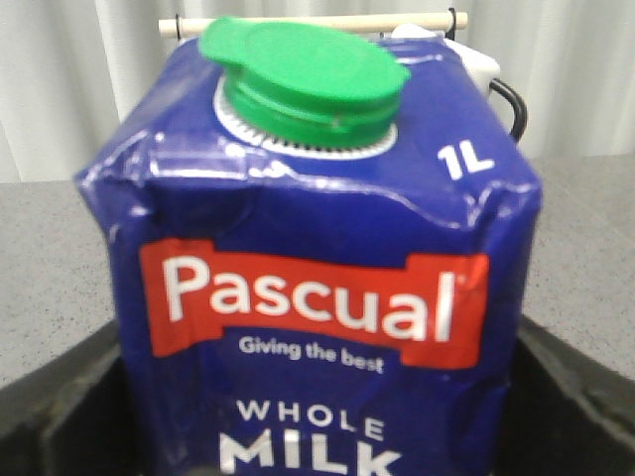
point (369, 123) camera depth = 0.073 metres
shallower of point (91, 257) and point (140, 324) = point (140, 324)
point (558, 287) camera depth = 0.368 metres
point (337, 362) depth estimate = 0.079 metres
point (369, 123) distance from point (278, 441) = 0.058 metres
